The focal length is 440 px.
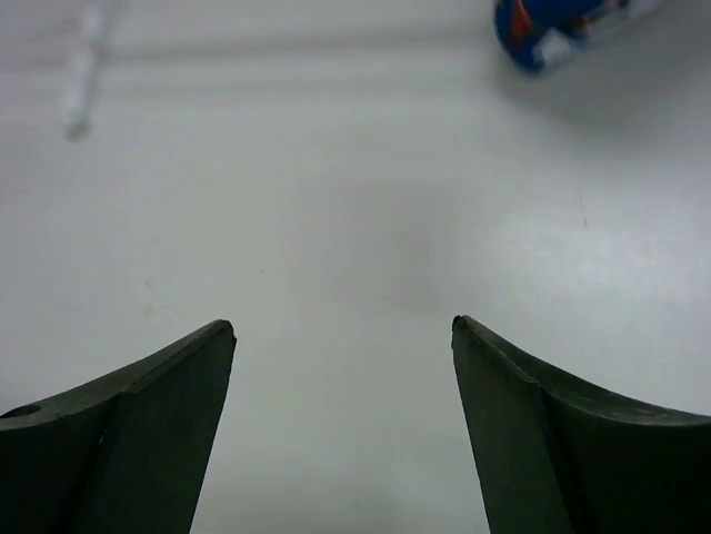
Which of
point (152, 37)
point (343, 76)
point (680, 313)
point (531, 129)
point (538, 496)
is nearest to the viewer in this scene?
point (538, 496)

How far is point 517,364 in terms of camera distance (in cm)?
9.8

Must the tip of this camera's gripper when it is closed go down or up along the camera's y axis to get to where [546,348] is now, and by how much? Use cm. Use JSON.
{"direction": "down", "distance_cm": 3.7}

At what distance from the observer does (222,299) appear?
16.30 inches

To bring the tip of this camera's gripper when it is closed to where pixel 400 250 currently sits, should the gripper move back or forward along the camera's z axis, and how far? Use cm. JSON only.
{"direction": "forward", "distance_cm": 22.1}

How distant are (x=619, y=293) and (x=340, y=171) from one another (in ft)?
0.818

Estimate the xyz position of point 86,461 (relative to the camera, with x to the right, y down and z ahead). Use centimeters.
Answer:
(-4.3, 3.0, 6.9)

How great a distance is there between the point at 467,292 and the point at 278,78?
0.302 metres

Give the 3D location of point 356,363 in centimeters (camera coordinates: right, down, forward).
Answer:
(-0.1, 7.6, 35.8)

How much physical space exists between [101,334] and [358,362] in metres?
0.282

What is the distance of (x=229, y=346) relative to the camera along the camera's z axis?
143mm

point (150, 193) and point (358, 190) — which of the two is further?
point (150, 193)

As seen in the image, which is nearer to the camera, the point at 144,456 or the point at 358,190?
the point at 144,456

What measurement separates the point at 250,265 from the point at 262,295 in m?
0.033

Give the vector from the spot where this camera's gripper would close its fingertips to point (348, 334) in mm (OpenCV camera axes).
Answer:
(-3, 34, 217)

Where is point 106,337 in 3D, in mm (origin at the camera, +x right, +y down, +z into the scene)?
(-259, 69, 448)

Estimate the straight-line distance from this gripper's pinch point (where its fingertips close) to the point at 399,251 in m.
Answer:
0.228

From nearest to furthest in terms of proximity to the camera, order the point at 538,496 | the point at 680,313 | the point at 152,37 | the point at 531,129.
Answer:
the point at 538,496, the point at 680,313, the point at 531,129, the point at 152,37

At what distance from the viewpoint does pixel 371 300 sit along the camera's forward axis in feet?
1.205

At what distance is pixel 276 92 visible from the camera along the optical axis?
18.04 inches

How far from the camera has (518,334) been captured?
1.064 feet

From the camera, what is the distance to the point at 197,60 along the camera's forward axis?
1.672 ft

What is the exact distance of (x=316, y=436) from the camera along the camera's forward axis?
0.353 meters

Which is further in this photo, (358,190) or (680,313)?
(358,190)

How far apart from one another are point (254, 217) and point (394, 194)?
139 millimetres

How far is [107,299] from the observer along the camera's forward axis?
46.0 cm

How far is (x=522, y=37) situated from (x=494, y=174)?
0.106m
